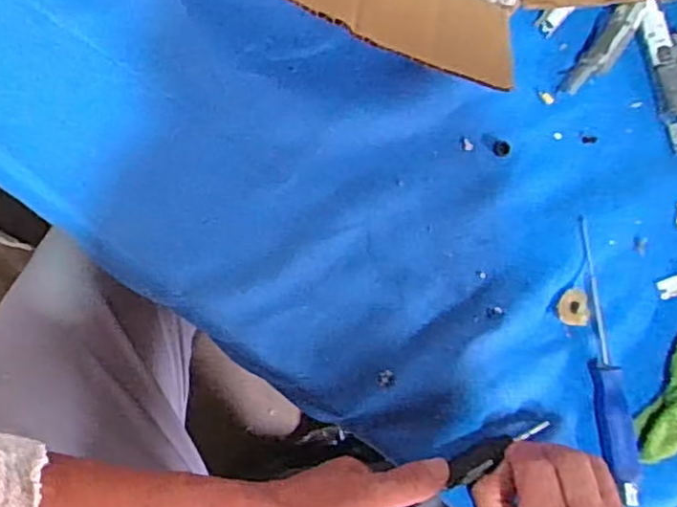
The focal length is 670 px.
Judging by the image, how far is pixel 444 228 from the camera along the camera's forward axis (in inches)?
18.12

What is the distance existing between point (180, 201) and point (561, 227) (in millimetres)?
261

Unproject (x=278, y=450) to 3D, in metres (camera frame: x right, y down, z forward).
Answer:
(-0.091, 0.297, 0.990)

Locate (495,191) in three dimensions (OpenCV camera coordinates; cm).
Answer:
(10.4, -4.1, 47.4)

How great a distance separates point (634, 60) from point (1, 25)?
430 mm

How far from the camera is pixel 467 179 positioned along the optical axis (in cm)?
46.9

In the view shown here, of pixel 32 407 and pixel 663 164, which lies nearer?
pixel 32 407

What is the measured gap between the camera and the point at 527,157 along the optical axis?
486mm

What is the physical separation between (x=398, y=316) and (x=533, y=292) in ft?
0.313

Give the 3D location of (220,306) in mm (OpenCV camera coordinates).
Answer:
(-74, 33, 411)

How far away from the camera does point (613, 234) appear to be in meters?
0.494

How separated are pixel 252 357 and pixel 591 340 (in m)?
0.231

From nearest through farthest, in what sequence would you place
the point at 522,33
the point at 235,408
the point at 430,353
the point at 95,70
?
the point at 95,70, the point at 430,353, the point at 522,33, the point at 235,408

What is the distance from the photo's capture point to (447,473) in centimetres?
40.3

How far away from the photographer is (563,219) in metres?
0.485

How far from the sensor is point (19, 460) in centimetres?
29.7

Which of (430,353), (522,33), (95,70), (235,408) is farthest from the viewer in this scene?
(235,408)

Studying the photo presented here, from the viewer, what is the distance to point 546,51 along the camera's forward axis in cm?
50.7

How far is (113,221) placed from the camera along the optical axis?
1.311ft

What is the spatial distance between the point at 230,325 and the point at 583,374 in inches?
9.45

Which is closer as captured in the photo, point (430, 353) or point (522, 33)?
point (430, 353)

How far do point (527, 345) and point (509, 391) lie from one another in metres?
0.034

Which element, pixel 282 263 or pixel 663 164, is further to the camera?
pixel 663 164
